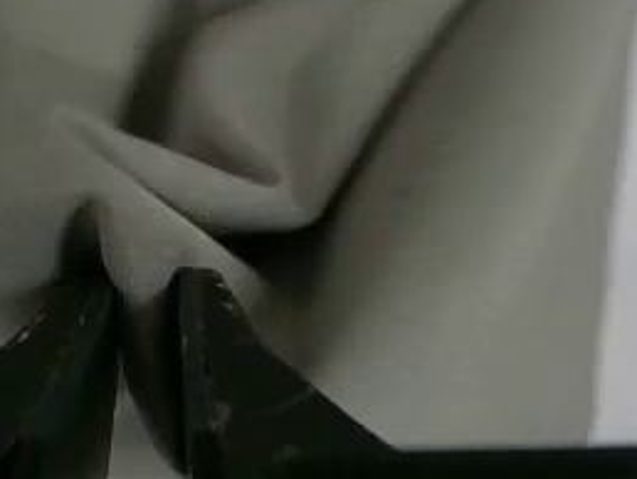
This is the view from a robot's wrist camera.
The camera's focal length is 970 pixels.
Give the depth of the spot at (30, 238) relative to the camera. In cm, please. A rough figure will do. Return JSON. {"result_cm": 16}
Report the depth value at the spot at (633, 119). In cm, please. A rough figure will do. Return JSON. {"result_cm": 30}
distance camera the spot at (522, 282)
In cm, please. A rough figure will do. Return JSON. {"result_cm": 23}
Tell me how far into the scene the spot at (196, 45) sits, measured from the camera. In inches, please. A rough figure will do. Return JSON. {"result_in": 7}
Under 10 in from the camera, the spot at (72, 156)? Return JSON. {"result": true}
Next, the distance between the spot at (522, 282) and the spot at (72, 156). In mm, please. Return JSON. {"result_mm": 116}
